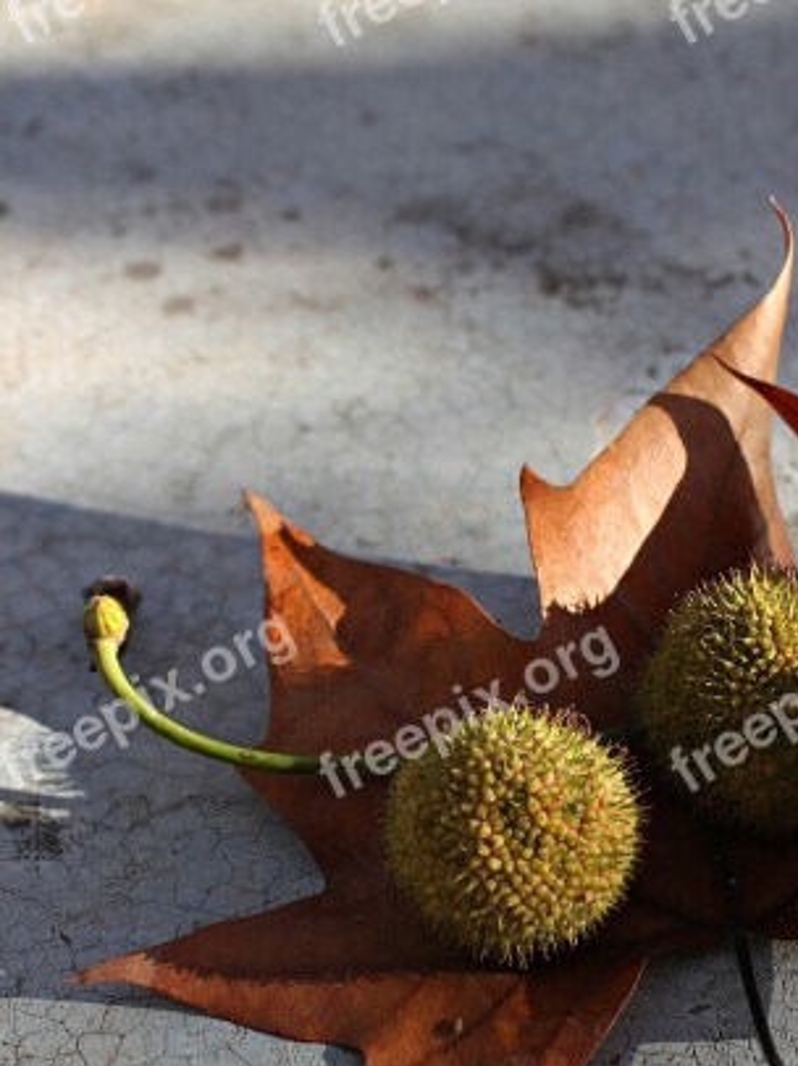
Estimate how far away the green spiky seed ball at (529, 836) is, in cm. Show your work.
Edge pixels: (516, 704), (516, 969)
Real size ≈ 3.1 cm
Apparent size = 969 - 704 = 265 px
Focal length ≈ 3010 px
Distance = focal length * real size / apparent size = 3010 * 3.1 / 265 = 35.2 cm
